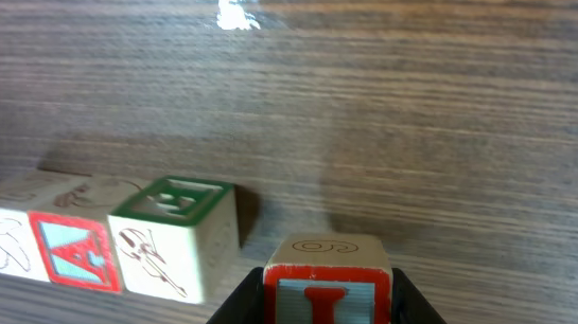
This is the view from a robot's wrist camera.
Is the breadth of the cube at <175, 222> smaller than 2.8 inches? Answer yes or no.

Yes.

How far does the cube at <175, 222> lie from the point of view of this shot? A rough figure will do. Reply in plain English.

Around 4 inches.

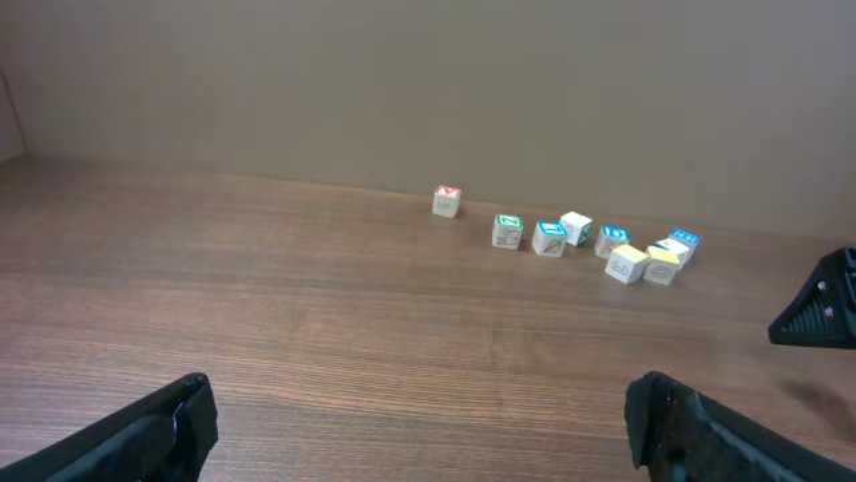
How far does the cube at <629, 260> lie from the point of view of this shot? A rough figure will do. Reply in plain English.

Around 19 inches.

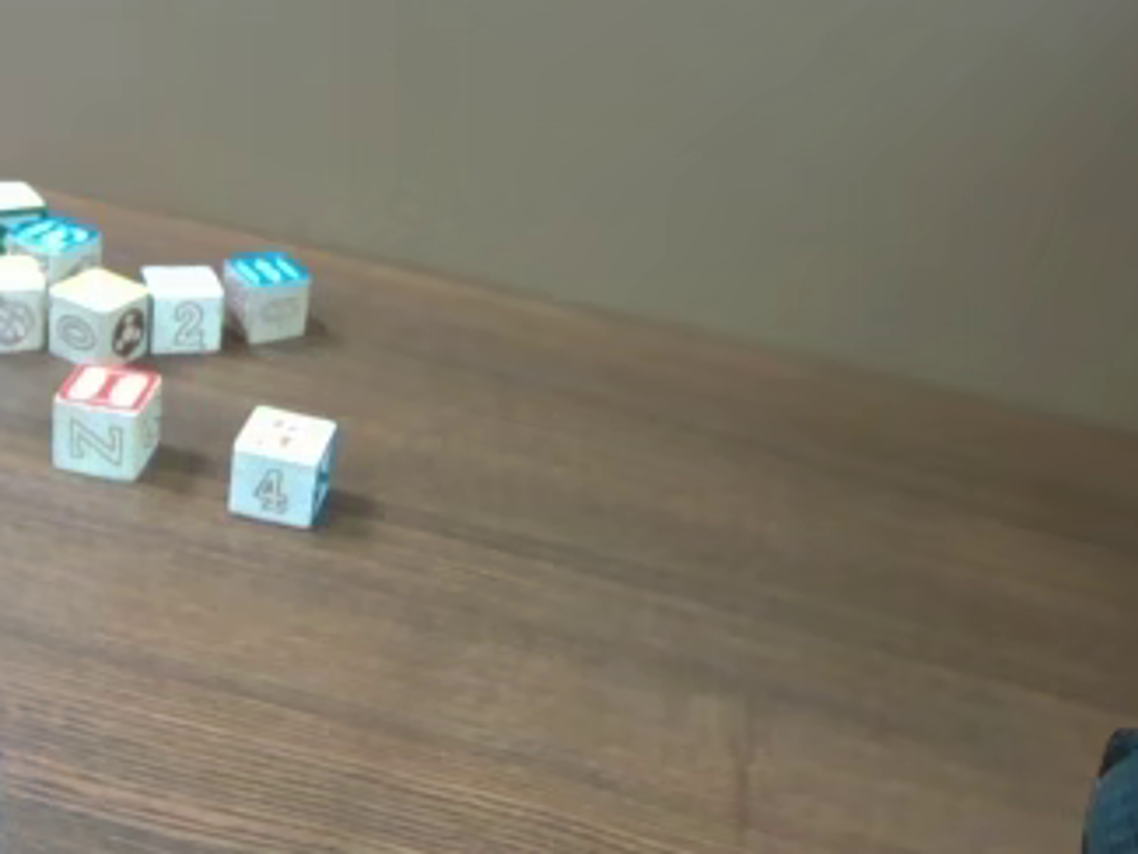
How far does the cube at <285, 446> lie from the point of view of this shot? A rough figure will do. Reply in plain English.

Around 16 inches.

